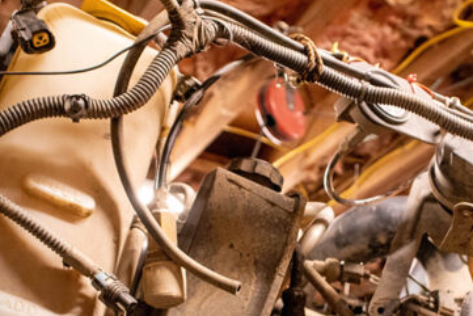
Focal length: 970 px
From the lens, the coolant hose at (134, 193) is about 102.5 cm away.
